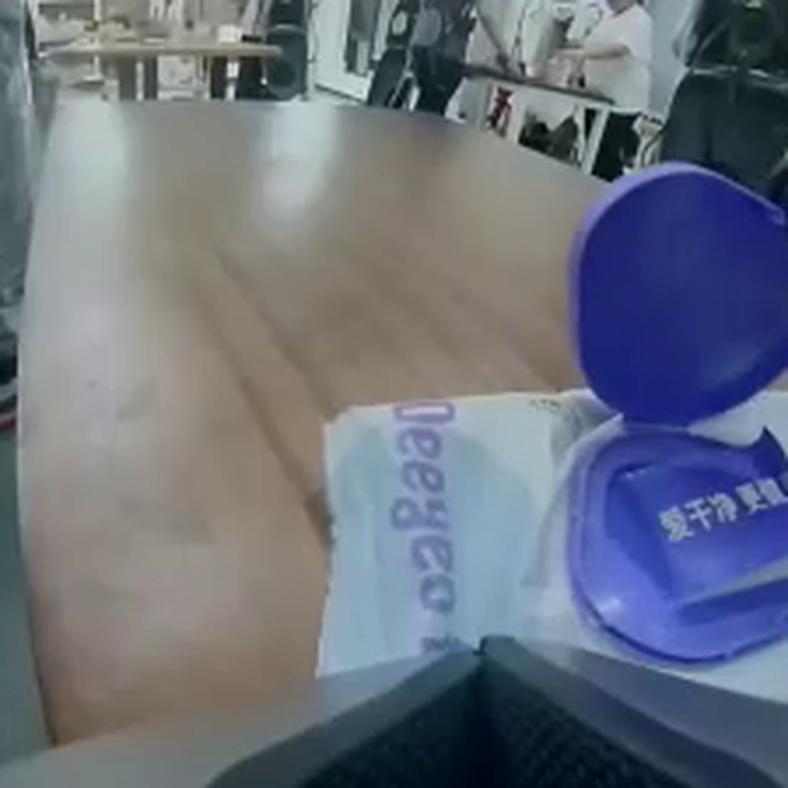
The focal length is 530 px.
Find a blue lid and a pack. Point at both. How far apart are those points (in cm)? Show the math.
Blue lid: at (705, 288), depth ≈ 14.1 cm
Pack: at (415, 541), depth ≈ 12.3 cm
Offset across the image ≈ 10.2 cm
Depth offset = 14.1 - 12.3 = 1.8 cm
Total distance = sqrt(offset across the image^2 + depth offset^2) = sqrt(10.2^2 + 1.8^2) = 10.4 cm
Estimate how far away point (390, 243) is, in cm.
30.3
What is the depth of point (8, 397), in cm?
101.6
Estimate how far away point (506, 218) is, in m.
0.391
